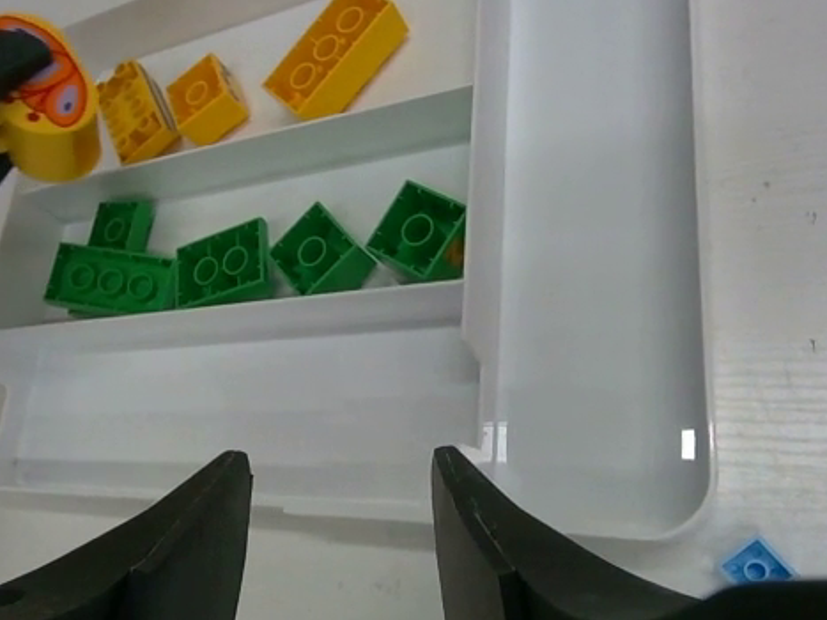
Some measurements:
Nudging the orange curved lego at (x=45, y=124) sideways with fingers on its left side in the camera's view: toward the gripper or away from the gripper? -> Toward the gripper.
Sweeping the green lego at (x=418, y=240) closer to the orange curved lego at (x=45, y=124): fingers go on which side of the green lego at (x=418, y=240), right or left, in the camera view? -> Right.
